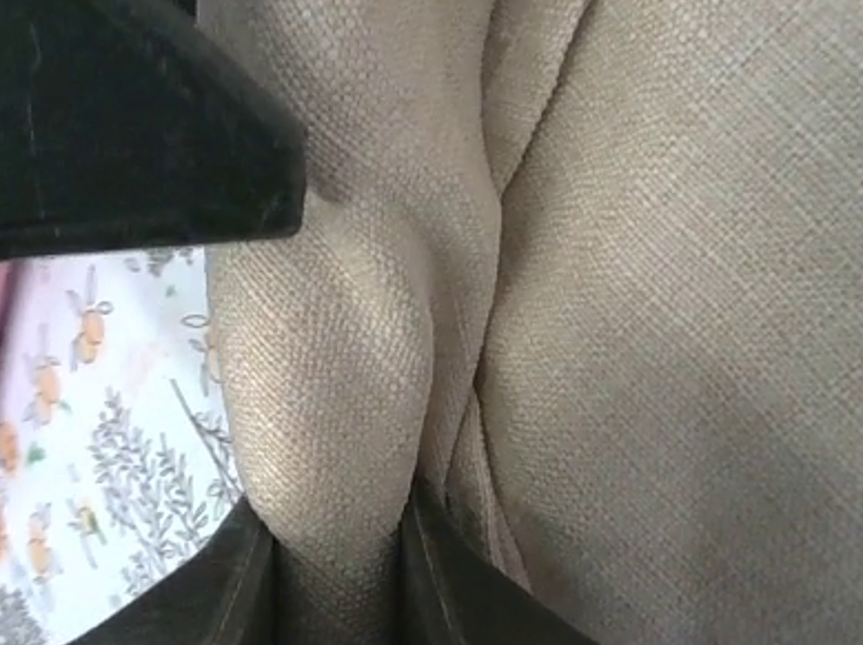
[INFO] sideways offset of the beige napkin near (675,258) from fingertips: 1.7 in right
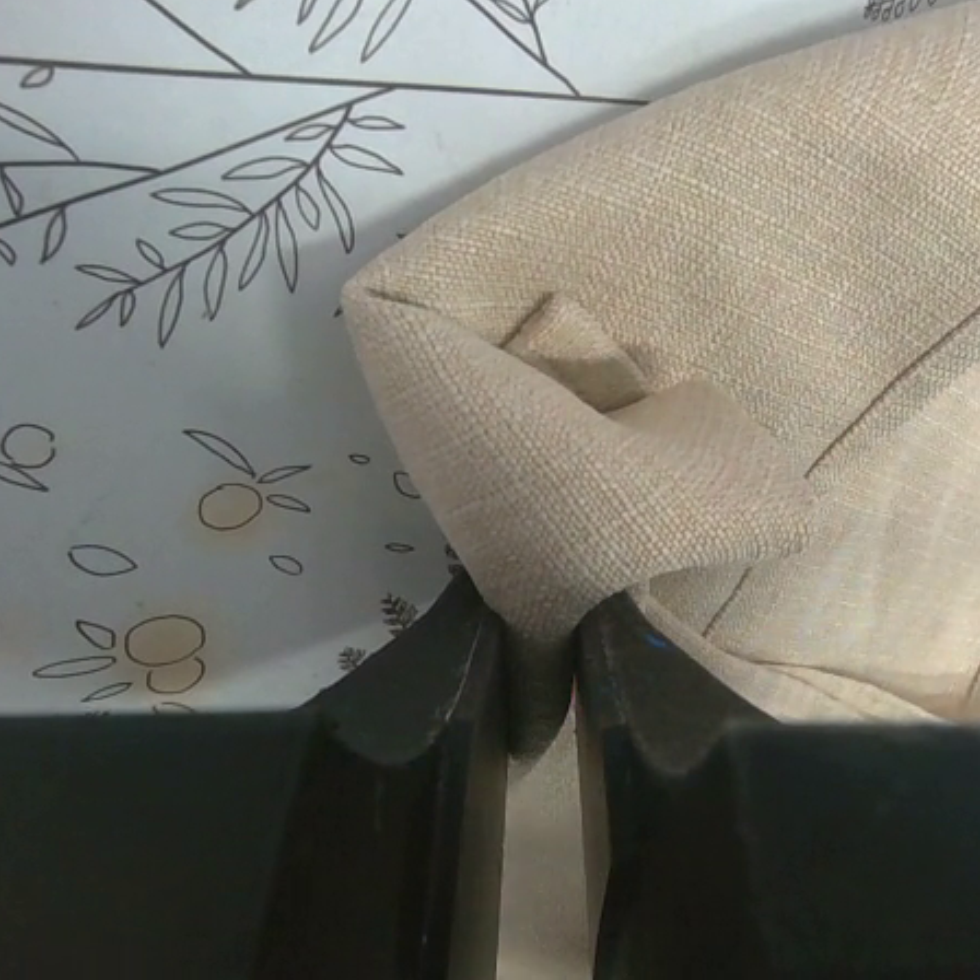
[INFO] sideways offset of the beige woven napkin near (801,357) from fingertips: 1.7 in right
